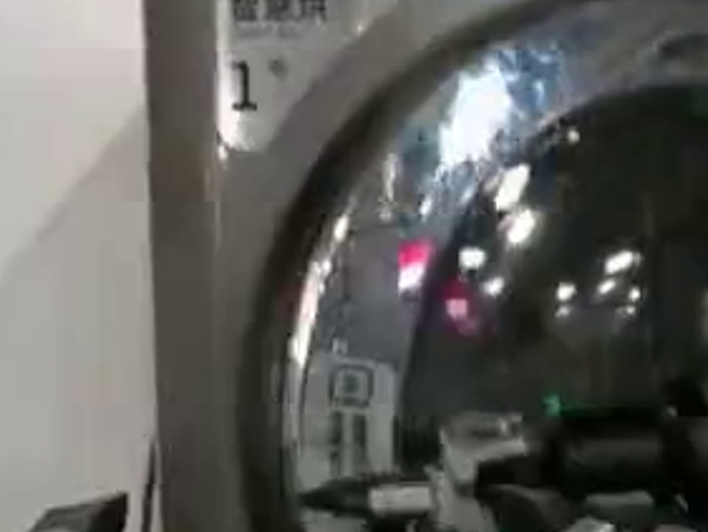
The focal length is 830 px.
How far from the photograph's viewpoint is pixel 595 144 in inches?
23.53

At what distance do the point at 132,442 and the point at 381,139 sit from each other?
0.997 meters

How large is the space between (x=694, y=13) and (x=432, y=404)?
0.316m

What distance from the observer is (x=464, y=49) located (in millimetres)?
559

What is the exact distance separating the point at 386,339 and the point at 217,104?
18.8 cm

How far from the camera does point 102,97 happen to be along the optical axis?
1.417m

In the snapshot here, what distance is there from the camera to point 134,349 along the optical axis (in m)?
1.394

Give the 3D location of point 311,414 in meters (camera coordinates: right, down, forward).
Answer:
(-0.028, 0.094, 0.518)

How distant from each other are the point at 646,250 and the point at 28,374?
1058 millimetres

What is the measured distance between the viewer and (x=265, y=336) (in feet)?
1.761

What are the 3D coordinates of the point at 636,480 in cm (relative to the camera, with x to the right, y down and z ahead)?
(15.2, 11.7, 45.9)

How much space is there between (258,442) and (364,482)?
0.257 feet

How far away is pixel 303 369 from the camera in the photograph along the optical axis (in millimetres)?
518

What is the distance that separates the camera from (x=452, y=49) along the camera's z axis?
1.840 feet

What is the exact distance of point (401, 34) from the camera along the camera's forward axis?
0.563 meters

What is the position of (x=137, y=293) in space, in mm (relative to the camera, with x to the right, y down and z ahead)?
(-375, 48, 1407)

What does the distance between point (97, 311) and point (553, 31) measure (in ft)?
3.351

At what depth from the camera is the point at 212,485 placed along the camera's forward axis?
535mm
